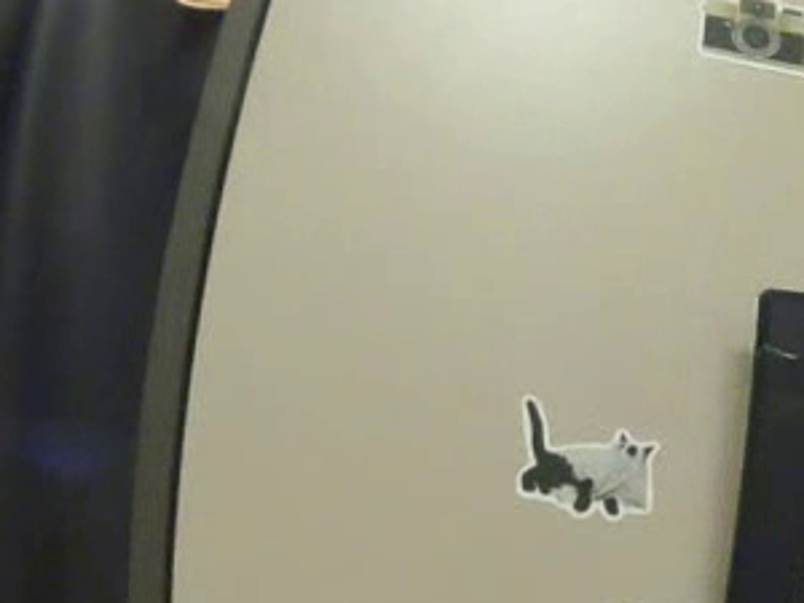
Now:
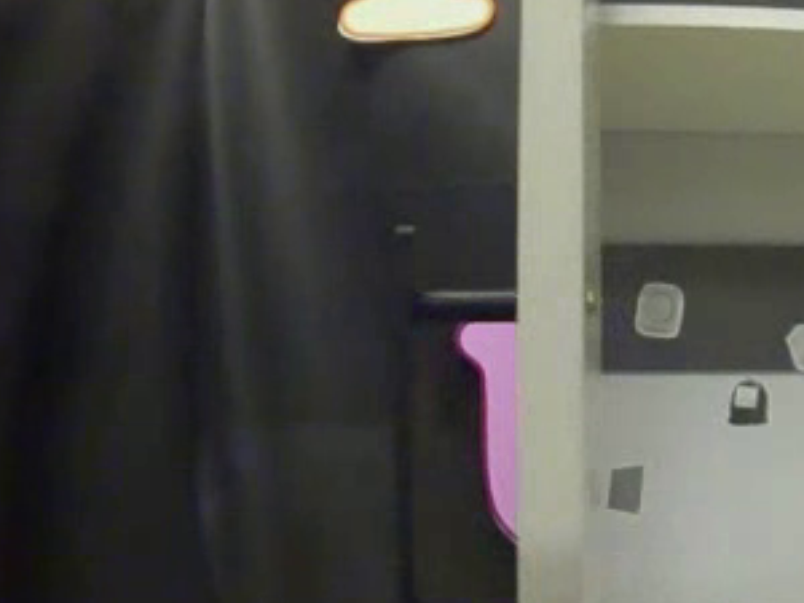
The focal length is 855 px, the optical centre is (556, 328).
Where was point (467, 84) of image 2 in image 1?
hidden
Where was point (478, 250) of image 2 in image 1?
hidden
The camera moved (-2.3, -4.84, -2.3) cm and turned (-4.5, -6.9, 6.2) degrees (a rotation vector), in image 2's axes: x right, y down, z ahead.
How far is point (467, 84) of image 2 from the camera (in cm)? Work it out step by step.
In image 1: hidden, so can't triangulate
Estimated depth ≈ 48.4 cm
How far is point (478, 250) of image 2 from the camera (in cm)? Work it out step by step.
In image 1: hidden, so can't triangulate
Estimated depth ≈ 48.2 cm
